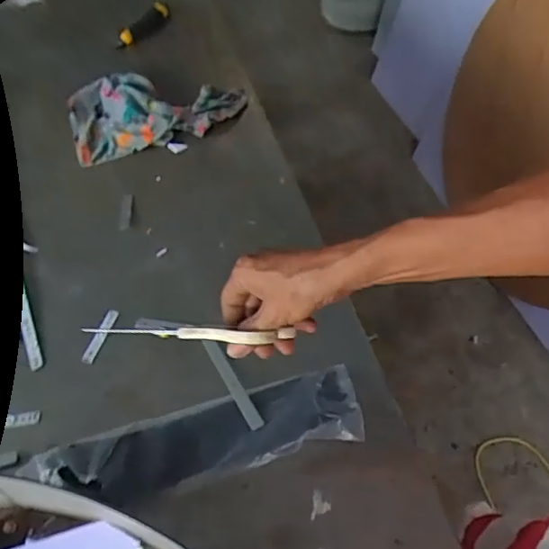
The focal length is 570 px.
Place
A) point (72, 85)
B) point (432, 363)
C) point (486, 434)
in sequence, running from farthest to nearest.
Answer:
point (432, 363) > point (486, 434) > point (72, 85)

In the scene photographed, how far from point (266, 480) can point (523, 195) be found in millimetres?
359

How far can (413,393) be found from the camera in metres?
1.467

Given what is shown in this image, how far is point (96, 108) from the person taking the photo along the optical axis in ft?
3.131

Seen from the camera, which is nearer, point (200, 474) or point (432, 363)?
point (200, 474)

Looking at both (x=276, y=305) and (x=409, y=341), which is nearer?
(x=276, y=305)

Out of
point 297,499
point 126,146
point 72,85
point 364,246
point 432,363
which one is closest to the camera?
point 364,246

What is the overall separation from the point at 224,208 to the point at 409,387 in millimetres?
865

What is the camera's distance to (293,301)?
45.8 centimetres

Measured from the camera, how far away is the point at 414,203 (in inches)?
79.42

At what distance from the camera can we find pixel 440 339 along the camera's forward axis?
4.959 feet

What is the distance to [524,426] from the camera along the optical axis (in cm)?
135.8

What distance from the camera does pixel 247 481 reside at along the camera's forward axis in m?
0.566

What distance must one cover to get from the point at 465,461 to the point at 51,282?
1029mm

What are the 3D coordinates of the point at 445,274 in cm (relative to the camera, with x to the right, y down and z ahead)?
(13.4, 0.0, 44.6)

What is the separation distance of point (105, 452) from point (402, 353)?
3.442 ft

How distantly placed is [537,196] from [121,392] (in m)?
0.467

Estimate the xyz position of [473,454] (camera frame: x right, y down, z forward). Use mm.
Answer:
(467, 421, 1327)

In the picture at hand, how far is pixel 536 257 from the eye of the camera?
418 millimetres

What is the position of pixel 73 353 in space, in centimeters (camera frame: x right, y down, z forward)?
(-24.3, 9.5, 68.4)

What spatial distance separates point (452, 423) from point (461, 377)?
164mm

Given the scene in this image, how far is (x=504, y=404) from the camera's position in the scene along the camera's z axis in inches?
54.75
